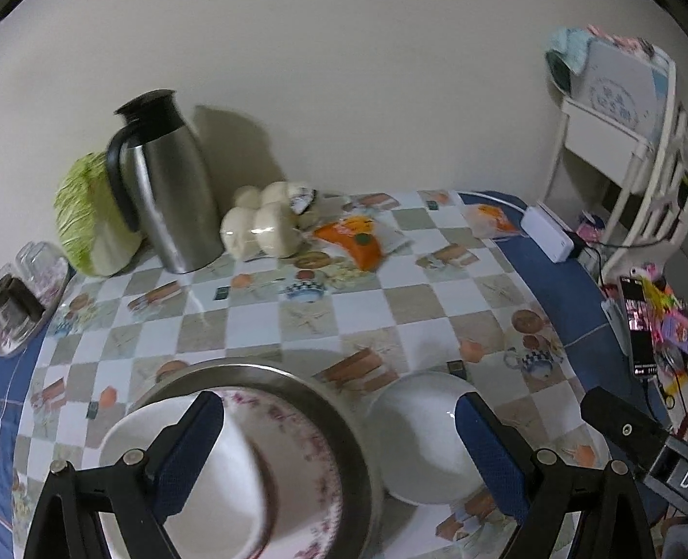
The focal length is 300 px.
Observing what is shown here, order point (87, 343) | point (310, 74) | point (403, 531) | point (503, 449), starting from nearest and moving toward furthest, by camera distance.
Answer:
point (503, 449), point (403, 531), point (87, 343), point (310, 74)

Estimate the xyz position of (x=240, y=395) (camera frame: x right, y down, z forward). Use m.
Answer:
(-0.087, 0.096, 0.226)

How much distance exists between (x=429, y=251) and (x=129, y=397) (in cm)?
45.7

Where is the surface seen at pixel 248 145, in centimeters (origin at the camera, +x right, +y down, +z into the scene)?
(-15.9, -23.1, 45.3)

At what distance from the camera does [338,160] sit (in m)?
0.504

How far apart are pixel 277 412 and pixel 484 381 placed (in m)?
0.219

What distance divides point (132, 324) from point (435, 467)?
0.416 meters

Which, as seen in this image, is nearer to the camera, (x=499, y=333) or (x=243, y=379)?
(x=243, y=379)

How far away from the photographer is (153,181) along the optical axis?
0.323 m

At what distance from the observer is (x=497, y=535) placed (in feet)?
0.541

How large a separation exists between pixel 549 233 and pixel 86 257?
0.784 meters

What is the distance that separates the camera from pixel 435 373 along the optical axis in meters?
0.238

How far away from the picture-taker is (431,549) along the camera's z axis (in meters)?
0.165

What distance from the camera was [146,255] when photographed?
0.457 meters

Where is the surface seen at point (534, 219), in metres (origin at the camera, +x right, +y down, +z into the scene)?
(0.354, -0.122, 0.468)

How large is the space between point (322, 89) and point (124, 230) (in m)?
0.392

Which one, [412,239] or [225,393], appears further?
[412,239]

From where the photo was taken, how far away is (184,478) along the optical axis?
0.066 m

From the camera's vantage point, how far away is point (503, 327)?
333 mm

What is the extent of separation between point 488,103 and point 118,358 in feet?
2.434

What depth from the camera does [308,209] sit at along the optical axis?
1.434 ft

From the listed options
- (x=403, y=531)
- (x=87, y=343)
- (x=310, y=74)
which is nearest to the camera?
(x=403, y=531)

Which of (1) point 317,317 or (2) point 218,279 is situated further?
(2) point 218,279
